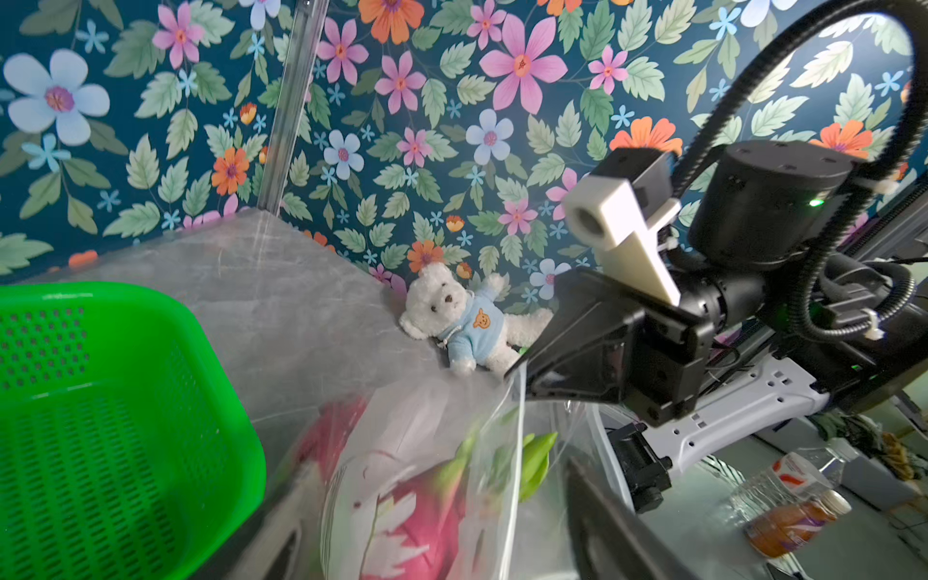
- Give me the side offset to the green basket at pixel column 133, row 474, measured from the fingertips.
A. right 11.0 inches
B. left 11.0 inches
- B.
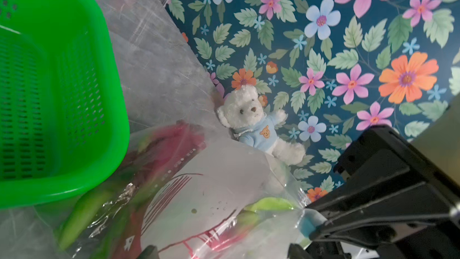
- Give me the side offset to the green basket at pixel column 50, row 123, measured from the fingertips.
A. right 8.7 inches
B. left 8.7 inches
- B.
